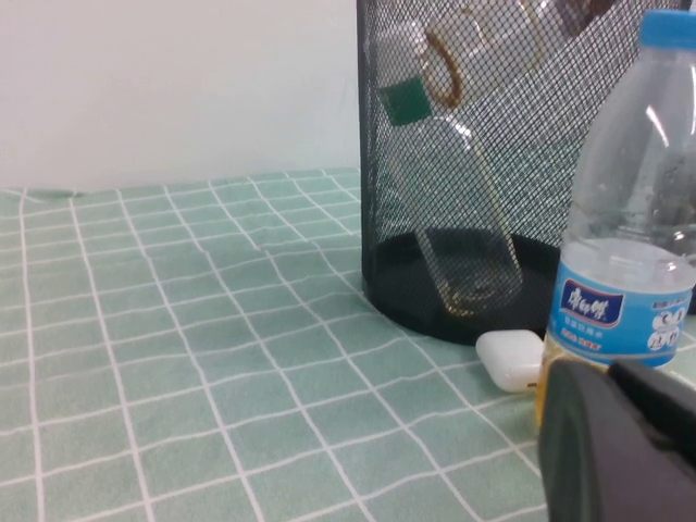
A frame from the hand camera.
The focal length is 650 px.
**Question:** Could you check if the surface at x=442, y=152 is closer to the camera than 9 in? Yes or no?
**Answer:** no

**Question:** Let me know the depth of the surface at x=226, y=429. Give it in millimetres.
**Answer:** 373

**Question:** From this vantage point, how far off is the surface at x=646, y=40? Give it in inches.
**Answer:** 11.3

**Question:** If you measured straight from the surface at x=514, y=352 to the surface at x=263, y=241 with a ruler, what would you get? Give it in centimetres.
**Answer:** 28.0

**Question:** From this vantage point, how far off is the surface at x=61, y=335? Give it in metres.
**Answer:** 0.460

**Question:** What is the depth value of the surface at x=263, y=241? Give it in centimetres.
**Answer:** 60.9

